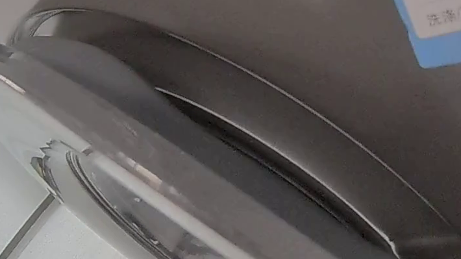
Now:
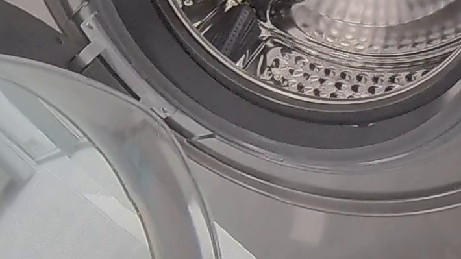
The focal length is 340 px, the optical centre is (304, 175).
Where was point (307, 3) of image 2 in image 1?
hidden
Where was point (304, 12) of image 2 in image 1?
hidden
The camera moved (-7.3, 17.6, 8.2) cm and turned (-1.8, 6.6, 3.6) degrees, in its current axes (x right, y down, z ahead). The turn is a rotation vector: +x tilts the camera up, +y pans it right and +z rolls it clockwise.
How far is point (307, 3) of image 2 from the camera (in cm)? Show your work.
In image 1: hidden, so can't triangulate
Estimated depth ≈ 50.5 cm
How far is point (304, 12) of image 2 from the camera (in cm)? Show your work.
In image 1: hidden, so can't triangulate
Estimated depth ≈ 51.6 cm
